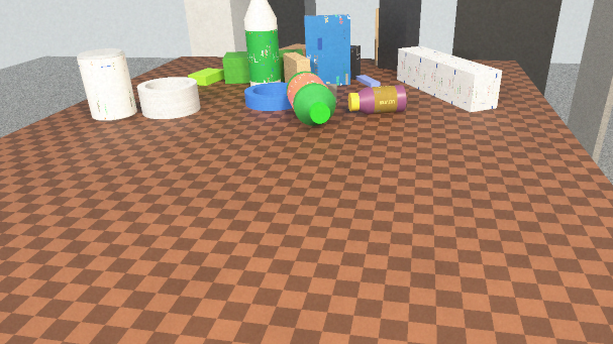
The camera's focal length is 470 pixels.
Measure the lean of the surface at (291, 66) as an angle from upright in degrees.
0
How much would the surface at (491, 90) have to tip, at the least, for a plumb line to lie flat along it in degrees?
0
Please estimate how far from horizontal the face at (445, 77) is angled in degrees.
90
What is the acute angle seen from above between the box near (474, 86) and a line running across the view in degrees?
71
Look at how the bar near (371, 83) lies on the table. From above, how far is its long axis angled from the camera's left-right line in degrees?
71
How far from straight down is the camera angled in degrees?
65
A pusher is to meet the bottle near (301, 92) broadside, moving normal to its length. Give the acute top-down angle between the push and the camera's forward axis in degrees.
80
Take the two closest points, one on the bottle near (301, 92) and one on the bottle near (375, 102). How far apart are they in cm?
3.3
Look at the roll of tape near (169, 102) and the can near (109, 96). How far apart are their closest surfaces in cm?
0.9
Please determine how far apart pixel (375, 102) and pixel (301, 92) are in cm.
12.9
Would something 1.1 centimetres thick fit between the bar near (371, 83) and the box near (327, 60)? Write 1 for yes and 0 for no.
1
